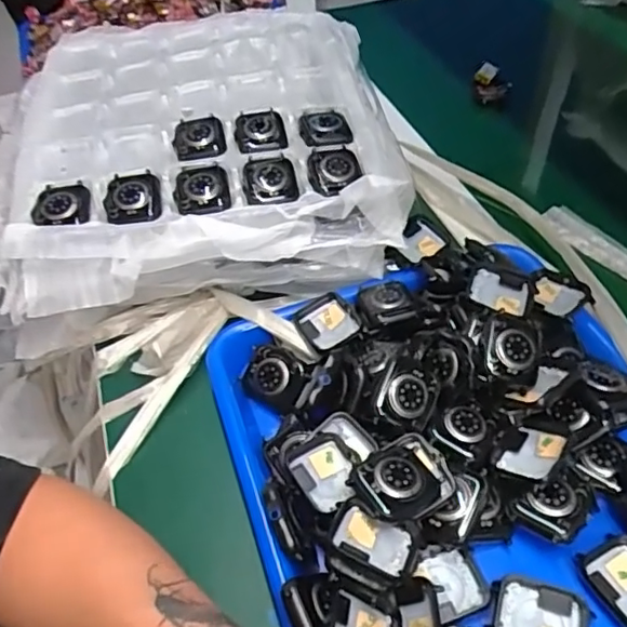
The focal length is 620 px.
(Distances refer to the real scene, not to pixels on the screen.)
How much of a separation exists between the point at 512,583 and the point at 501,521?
0.102 feet

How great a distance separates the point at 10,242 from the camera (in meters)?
0.416

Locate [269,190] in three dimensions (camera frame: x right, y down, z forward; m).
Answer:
(-0.031, -0.088, 0.441)

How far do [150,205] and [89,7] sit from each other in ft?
1.544

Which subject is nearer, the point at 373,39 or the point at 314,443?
the point at 314,443

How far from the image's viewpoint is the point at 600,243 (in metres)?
0.500

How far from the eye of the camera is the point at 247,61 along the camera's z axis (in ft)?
1.814

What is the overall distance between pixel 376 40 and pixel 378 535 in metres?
0.885

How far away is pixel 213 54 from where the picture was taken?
1.839ft

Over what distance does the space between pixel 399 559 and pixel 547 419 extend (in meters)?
0.124

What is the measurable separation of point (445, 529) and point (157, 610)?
6.09 inches

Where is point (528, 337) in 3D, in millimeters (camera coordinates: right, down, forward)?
(131, 15, 377)

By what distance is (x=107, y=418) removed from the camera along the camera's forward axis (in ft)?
1.384

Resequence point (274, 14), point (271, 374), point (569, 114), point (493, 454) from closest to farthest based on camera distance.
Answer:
point (493, 454)
point (271, 374)
point (274, 14)
point (569, 114)

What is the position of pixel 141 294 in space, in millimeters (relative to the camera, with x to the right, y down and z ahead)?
(-125, -14, 447)

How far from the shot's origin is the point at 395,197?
0.433m

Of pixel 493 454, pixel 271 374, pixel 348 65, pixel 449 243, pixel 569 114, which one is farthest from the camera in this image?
pixel 569 114

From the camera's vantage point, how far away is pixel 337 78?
0.538m

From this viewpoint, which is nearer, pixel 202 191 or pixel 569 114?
pixel 202 191

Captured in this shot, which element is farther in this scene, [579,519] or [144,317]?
[144,317]

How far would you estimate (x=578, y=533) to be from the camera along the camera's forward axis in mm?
335

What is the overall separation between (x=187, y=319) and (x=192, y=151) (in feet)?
0.420

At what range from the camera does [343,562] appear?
0.306m
